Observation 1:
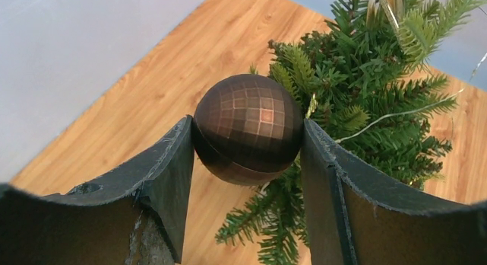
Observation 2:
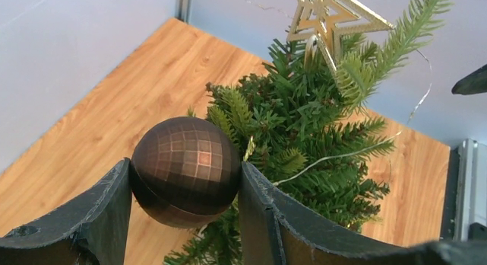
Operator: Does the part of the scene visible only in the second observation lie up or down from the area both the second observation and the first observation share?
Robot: Up
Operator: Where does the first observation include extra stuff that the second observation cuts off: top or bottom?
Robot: Bottom
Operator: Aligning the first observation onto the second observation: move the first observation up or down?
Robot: Down
